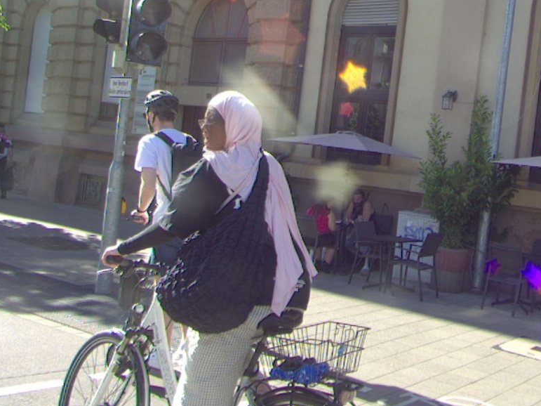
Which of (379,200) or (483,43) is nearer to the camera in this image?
(483,43)

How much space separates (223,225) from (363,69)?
1164 cm

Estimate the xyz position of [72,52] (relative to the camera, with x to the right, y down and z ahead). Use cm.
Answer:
(-465, -352, 1817)

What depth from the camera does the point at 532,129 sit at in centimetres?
1007

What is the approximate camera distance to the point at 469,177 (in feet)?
32.5

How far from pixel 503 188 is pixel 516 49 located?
6.99 feet

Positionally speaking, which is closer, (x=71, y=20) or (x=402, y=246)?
(x=402, y=246)

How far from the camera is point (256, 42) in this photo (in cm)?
1388

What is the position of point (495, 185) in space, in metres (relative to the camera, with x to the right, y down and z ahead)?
(3.36, -0.25, 9.96)

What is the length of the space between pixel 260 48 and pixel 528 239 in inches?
256

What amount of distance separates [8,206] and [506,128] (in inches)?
451

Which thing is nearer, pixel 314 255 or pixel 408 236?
pixel 314 255

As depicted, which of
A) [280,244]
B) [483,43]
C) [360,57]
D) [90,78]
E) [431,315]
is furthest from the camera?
[90,78]

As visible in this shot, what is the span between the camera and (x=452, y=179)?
10163mm

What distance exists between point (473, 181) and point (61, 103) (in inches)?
471

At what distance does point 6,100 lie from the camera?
2040 centimetres

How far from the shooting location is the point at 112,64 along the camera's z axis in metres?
17.9

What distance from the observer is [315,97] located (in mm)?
13040

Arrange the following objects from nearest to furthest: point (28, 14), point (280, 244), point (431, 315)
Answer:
point (280, 244) < point (431, 315) < point (28, 14)

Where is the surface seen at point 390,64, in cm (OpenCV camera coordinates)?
(257, -284, 1457)

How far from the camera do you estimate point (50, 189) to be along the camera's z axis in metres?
18.3

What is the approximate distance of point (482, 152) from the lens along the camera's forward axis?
1025cm

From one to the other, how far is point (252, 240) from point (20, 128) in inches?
730
